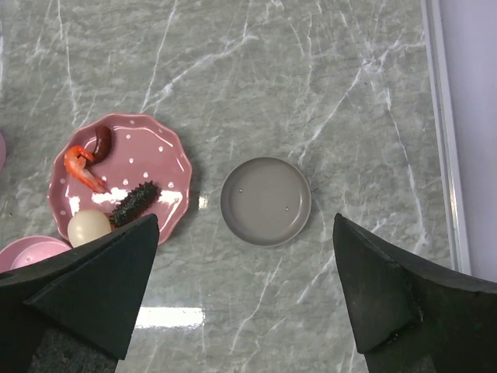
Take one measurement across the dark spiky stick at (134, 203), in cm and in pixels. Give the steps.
Actual size ≈ 7.6 cm
Opposite edges: (112, 226), (154, 184)
Apparent size = √((154 − 112)² + (226 − 184)²) = 59 px
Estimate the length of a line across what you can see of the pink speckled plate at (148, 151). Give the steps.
Actual size ≈ 19.1 cm
Opposite edges: (51, 174), (190, 180)
Apparent size = √((190 − 51)² + (180 − 174)²) = 139 px
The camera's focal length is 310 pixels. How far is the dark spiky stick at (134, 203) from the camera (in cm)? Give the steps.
Depth = focal length × actual size ÷ apparent size = 310 × 7.6 ÷ 59 = 39.9 cm
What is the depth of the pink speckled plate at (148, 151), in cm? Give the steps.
Depth = focal length × actual size ÷ apparent size = 310 × 19.1 ÷ 139 = 42.6 cm
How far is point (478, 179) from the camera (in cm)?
39.1
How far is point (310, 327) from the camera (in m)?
0.374
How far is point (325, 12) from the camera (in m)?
0.442
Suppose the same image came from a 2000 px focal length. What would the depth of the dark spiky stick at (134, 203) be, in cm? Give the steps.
Depth = focal length × actual size ÷ apparent size = 2000 × 7.6 ÷ 59 = 257.6 cm
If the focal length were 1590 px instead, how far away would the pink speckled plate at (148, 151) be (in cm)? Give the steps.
Depth = focal length × actual size ÷ apparent size = 1590 × 19.1 ÷ 139 = 218.5 cm
